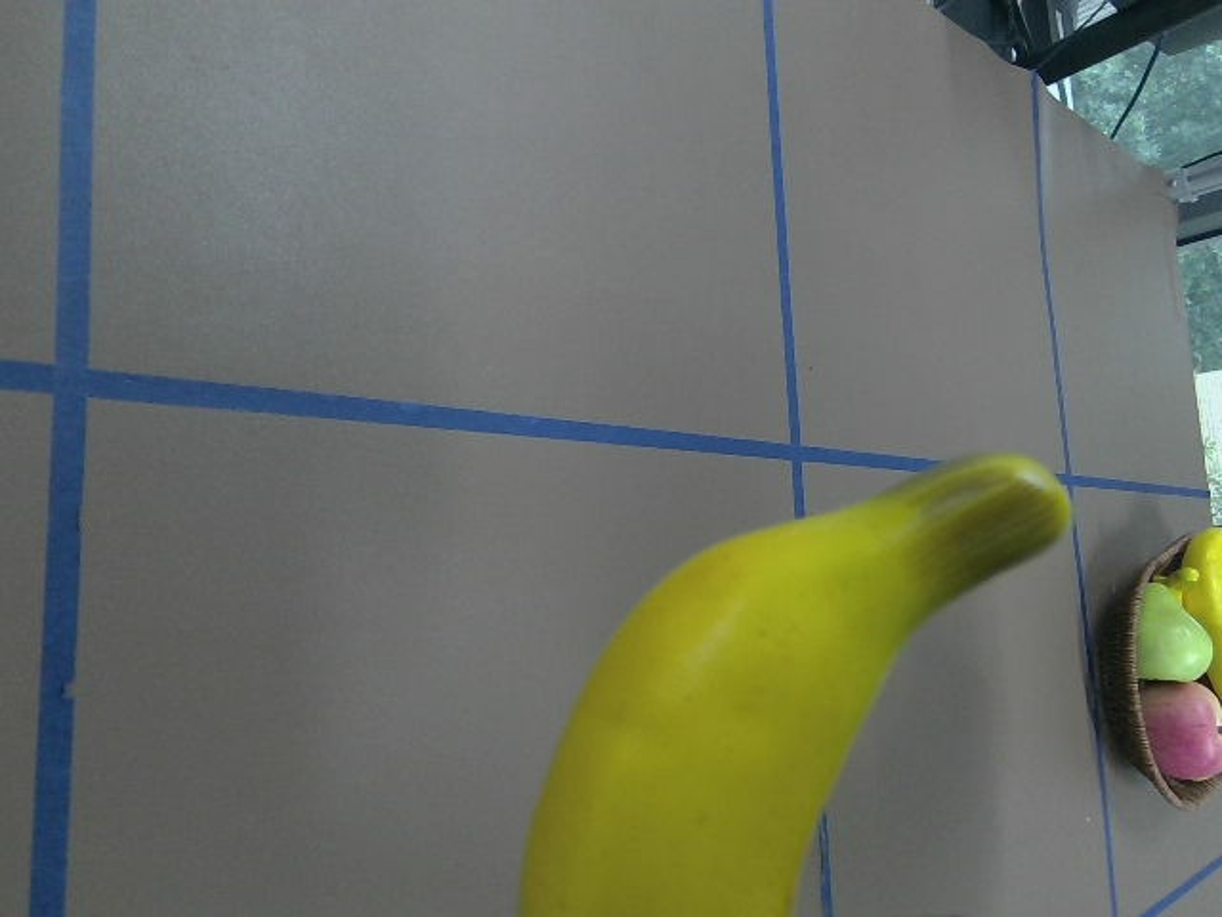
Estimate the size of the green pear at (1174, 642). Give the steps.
Real span ≈ 6.7 cm
Edge pixels: (1172, 678), (1178, 602)
Apparent span = √((1178 − 1172)² + (678 − 602)²) = 76 px
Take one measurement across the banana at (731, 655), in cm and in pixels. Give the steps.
Real span ≈ 3.5 cm
Edge pixels: (647, 594), (850, 740)
Apparent span = √((850 − 647)² + (740 − 594)²) = 250 px
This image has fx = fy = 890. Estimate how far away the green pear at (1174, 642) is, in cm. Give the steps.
Depth = focal length × real span / apparent span = 890 × 6.7 / 76 = 78.5 cm
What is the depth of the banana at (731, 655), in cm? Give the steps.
Depth = focal length × real span / apparent span = 890 × 3.5 / 250 = 12.5 cm
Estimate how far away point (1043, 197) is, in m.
0.845
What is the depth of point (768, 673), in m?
0.118
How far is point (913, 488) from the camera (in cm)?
13.3
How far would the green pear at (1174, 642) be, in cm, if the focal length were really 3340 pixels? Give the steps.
Depth = focal length × real span / apparent span = 3340 × 6.7 / 76 = 294.4 cm
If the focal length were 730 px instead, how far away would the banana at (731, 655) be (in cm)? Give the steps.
Depth = focal length × real span / apparent span = 730 × 3.5 / 250 = 10.2 cm
